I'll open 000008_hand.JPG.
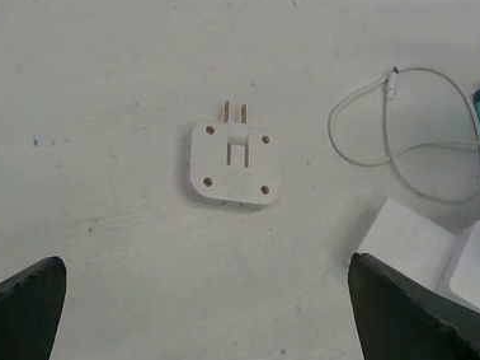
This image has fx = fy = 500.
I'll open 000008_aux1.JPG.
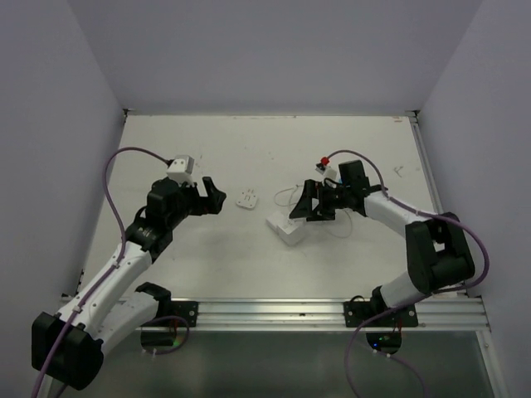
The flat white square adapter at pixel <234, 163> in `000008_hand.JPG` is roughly 2.4 in across.
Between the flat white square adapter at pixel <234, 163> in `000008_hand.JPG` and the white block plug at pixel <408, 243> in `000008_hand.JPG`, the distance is 5.1 in.
